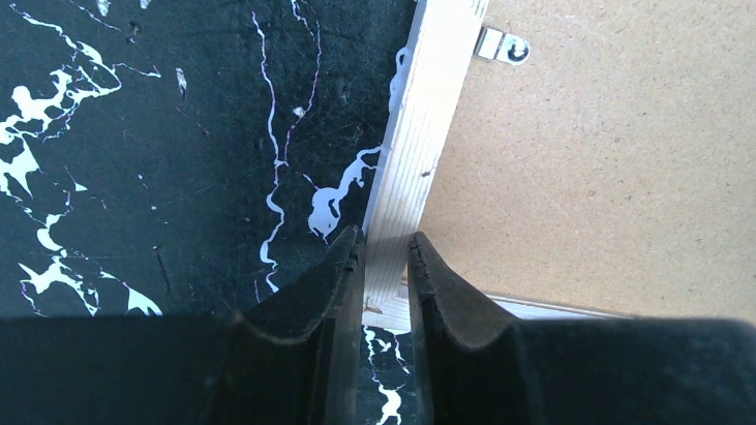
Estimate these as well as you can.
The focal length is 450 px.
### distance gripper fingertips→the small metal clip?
0.070 m

